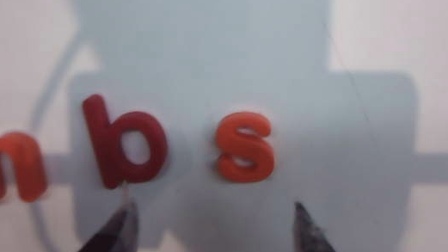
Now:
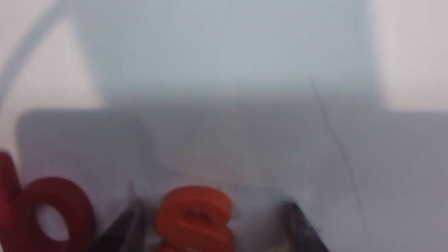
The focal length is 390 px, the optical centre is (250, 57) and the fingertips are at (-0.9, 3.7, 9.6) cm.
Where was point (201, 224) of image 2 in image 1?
[250, 138]
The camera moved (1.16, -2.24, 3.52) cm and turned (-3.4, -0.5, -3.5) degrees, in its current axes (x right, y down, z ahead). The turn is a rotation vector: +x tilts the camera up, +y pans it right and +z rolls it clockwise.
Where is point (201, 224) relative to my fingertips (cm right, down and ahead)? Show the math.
In image 1: (250, 138)
Lens distortion: small
With the camera's turn undone = (250, 138) rotated by (3.4, 0.5, 3.5) degrees = (249, 114)
Shift in y = 114 - 224 = -110 px
Pixels from centre = 114 - 57 = 57 px
Depth = (focal length * move down - pixels from centre * move ahead) / shift = (390 * (-2.24) - 57 * 3.52) / (-110) = (-873.6 - 200.64) / (-110) = -1074.24 / (-110) = 9.8 cm
Right of the camera = (x - centre x) * depth / focal length = (201 - 250) * 9.8 / 390 = -1.2 cm
Down from the camera = (y - centre y) * depth / focal length = (224 - 57) * 9.8 / 390 = 4.2 cm
From the fingertips = (right, down, depth) - fingertips = (-1.2, 4.2, 9.8) - (-0.9, 3.7, 9.6) = (-0.3, 0.5, 0.2) cm
If I closed now, would that point be between the fingertips? yes
